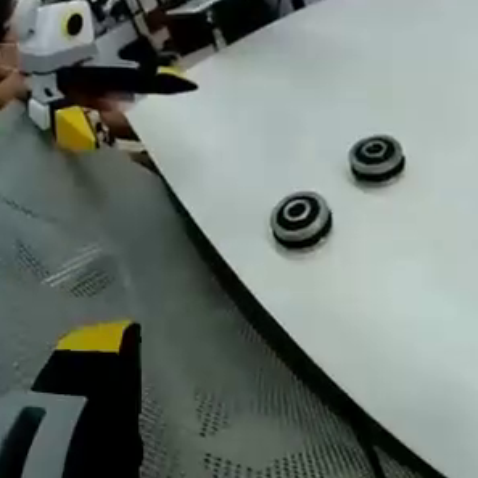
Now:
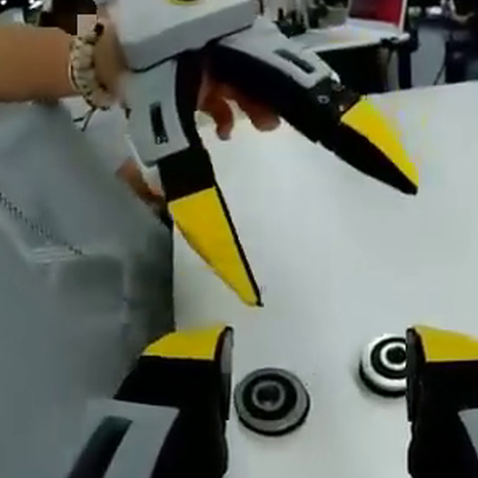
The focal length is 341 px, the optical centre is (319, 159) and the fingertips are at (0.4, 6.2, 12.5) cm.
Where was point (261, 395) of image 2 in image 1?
[291, 212]
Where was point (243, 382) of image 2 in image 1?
[273, 213]
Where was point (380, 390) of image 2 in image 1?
[372, 177]
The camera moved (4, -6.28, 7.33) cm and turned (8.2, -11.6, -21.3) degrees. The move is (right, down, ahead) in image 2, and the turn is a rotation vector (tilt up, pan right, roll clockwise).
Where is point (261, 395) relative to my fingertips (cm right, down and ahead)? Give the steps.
Match in image 1: (291, 212)
Lens distortion: too large to triangulate
Depth by eye: about 15.5 cm
Right of the camera: about -3.2 cm
Down from the camera: about 13.1 cm
From the fingertips = (right, down, depth) - fingertips = (-3.2, 13.1, 15.5) - (0.4, 6.2, 12.5) = (-3.6, 6.9, 3.0) cm
Would closing now pinch that exact spot? no
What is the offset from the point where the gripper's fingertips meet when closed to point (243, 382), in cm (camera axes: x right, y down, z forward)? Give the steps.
Match in image 1: (273, 213)
Lens distortion: too large to triangulate
Depth by eye: about 16.4 cm
Right of the camera: about -4.4 cm
Down from the camera: about 13.0 cm
From the fingertips = (right, down, depth) - fingertips = (-4.4, 13.0, 16.4) - (0.4, 6.2, 12.5) = (-4.8, 6.8, 3.9) cm
Would closing now pinch that exact spot? no
